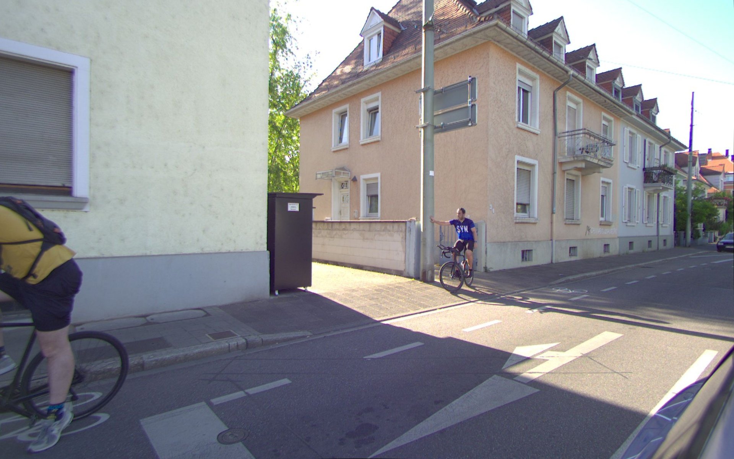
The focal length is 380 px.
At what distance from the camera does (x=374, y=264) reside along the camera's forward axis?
1111 cm

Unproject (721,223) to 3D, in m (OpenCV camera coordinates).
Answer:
(40.59, -0.20, 42.90)

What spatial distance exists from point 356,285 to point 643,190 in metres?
22.5

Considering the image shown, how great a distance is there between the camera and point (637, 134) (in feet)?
73.3

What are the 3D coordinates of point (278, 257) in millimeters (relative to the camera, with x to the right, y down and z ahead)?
(-1621, 600, 7354)

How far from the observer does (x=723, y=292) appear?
903 centimetres

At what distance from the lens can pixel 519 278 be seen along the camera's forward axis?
427 inches

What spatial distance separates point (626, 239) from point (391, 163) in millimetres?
14622

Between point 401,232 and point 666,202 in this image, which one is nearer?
point 401,232

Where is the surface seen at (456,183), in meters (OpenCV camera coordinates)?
(3.24, -1.37, 13.06)

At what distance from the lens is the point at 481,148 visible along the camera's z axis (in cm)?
1234

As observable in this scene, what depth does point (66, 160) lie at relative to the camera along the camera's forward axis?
5.38 metres

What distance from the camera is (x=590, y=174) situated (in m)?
17.5

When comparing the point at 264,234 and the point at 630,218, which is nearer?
the point at 264,234

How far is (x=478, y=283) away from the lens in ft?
32.1

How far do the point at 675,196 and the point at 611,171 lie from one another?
13.5 metres

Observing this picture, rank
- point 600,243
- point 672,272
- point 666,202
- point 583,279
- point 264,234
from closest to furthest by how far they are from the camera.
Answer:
1. point 264,234
2. point 583,279
3. point 672,272
4. point 600,243
5. point 666,202

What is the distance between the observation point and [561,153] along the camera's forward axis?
15.4 metres

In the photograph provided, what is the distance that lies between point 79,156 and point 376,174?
1185 centimetres

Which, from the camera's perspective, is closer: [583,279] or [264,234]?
[264,234]

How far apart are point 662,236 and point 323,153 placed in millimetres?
23513

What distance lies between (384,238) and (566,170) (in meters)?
9.67

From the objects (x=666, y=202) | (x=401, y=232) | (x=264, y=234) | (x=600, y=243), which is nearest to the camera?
(x=264, y=234)
